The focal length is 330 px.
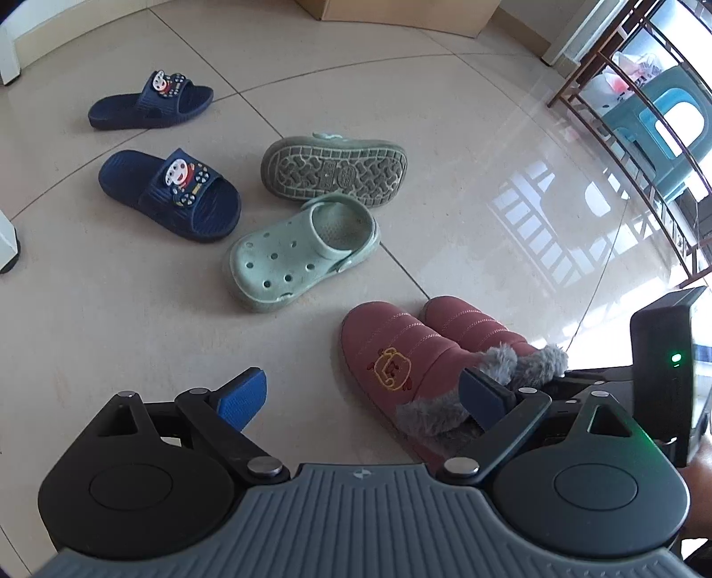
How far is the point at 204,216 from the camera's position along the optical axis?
300 millimetres

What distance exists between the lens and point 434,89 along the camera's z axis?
22.70 inches

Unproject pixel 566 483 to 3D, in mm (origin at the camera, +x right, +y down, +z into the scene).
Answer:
(40, 38, 49)

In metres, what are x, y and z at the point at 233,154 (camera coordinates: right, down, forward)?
(-0.163, -0.172, 0.371)

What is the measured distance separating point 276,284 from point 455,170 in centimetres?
34.2

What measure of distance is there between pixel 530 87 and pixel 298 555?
1141mm

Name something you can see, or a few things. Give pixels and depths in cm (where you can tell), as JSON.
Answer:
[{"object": "cardboard box", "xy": [400, 14], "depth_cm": 66.3}, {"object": "upright green clog", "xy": [302, 253], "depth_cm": 28.5}, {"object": "teal plastic chair", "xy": [639, 127]}, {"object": "wooden railing", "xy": [629, 83]}]

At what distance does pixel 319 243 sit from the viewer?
277 millimetres

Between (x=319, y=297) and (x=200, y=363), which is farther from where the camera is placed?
(x=319, y=297)

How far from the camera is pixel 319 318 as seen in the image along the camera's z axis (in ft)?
1.055

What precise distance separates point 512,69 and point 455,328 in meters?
0.993

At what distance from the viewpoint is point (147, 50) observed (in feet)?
1.383

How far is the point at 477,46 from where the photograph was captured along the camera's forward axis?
817mm

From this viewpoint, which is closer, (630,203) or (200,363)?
(200,363)

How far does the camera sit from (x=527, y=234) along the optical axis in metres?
0.474

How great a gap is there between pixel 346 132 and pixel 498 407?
43.8 centimetres

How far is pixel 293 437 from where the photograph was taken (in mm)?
272

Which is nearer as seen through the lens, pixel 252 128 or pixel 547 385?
pixel 547 385
